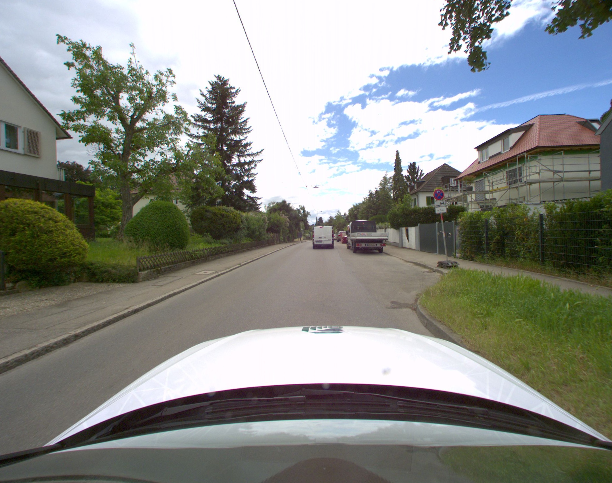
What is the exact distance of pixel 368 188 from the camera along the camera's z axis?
33.0 meters

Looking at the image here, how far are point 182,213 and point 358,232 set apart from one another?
32.3 ft

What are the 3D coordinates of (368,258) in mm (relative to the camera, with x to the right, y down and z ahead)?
(3263, 876, 12918)

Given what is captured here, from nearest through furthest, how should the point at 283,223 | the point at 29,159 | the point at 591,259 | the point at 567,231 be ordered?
the point at 591,259 → the point at 567,231 → the point at 29,159 → the point at 283,223

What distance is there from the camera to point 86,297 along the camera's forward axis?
609 cm

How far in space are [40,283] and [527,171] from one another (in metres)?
28.1

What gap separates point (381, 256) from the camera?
13976 millimetres

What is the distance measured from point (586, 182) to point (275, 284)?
24484 mm

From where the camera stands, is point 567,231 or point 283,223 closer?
point 567,231

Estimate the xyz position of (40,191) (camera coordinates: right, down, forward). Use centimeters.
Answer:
(-1214, -230, 1216)

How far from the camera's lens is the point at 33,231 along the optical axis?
21.9 feet

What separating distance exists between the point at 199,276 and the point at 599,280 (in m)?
10.6

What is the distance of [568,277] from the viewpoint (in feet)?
18.9

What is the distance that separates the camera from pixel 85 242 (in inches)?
298

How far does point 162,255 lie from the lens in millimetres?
9515

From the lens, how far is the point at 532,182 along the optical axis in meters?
17.1

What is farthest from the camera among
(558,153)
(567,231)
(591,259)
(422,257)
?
(558,153)

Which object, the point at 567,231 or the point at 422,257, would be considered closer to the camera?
the point at 567,231

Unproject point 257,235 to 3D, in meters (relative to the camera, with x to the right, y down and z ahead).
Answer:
(-4.30, -0.57, 23.06)

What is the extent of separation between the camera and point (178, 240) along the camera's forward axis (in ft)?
38.0

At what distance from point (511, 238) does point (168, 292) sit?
10437 mm

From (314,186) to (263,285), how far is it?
20.4 meters

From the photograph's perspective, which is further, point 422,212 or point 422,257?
point 422,212
